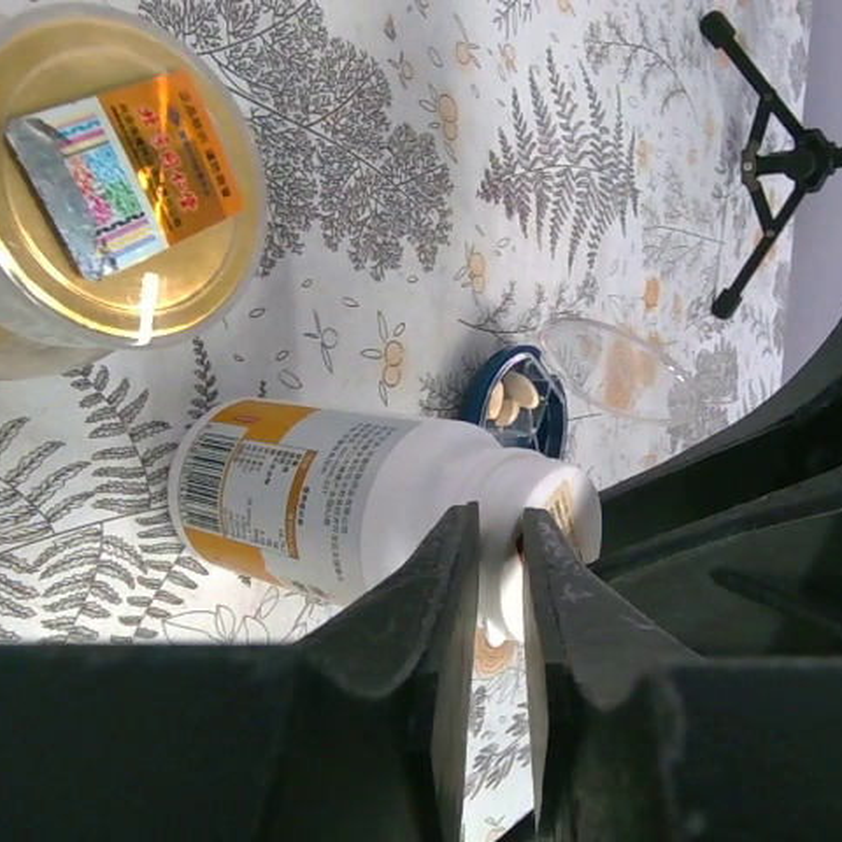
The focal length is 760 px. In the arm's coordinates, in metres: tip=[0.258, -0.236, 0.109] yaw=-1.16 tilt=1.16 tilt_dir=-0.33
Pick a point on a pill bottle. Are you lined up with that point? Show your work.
Pill bottle: pixel (314, 490)
Going straight down, the gripper lands at: (405, 508)
Offset right in the image ≈ -0.006 m
Offset up in the image ≈ 0.001 m
Image right, in the arm's axes = (cos(yaw), sin(yaw)) = (cos(-1.16), sin(-1.16)) = (0.399, -0.917)
Image up, in the arm's axes = (-sin(yaw), cos(yaw)) = (0.917, 0.399)
Move = offset right * image right + offset up * image up = -0.006 * (0.399, -0.917) + 0.001 * (0.917, 0.399) = (-0.001, 0.006) m
Goal = tip + move = (0.258, -0.236) + (-0.001, 0.006) = (0.257, -0.230) m
Distance to move = sqrt((-0.001)^2 + 0.006^2) = 0.006 m
Lined up (within 0.02 m)? 0.006 < 0.02, so yes
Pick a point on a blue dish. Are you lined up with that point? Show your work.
Blue dish: pixel (537, 430)
Going straight down, the gripper lands at: (405, 508)
Offset right in the image ≈ 0.165 m
Offset up in the image ≈ -0.007 m (as if seen from straight overhead; perspective puts the point's pixel above the landing spot)
Image right, in the arm's axes = (cos(yaw), sin(yaw)) = (cos(-1.16), sin(-1.16)) = (0.399, -0.917)
Image up, in the arm's axes = (-sin(yaw), cos(yaw)) = (0.917, 0.399)
Move = offset right * image right + offset up * image up = 0.165 * (0.399, -0.917) + (-0.007) * (0.917, 0.399) = (0.059, -0.154) m
Goal = tip + move = (0.258, -0.236) + (0.059, -0.154) = (0.317, -0.390) m
Distance to move = sqrt(0.059^2 + (-0.154)^2) = 0.165 m
Lined up (within 0.02 m)? 0.165 >= 0.02, so no
